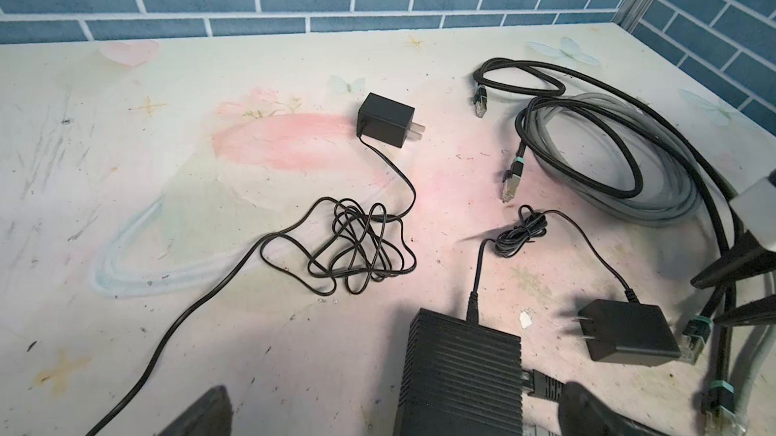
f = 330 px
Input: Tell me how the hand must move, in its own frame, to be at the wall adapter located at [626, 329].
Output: Right: 162 mm, then down: 83 mm, then forward: 103 mm
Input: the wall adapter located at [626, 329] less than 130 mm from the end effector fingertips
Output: No
